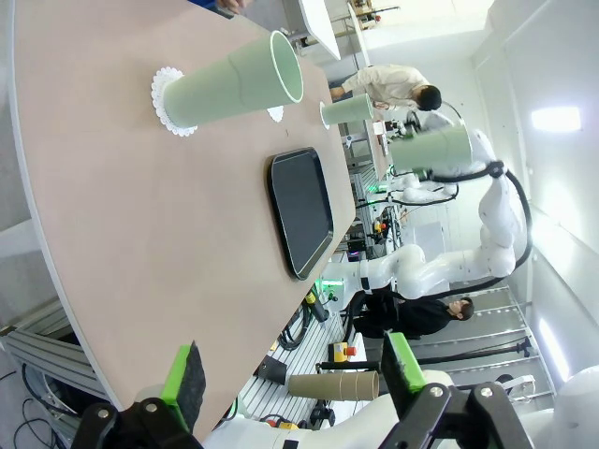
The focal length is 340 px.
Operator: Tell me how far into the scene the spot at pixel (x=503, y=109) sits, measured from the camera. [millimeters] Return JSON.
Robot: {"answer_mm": 3959}
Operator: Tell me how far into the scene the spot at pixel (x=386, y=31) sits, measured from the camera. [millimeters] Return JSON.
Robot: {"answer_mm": 3616}
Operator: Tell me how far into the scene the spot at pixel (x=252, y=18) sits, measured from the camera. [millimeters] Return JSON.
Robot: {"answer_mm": 2420}
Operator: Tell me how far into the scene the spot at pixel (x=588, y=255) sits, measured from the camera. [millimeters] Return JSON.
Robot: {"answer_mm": 2468}
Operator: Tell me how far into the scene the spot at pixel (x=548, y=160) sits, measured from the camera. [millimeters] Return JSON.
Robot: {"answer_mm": 3073}
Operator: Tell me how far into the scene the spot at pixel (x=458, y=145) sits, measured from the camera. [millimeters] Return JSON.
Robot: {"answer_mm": 596}
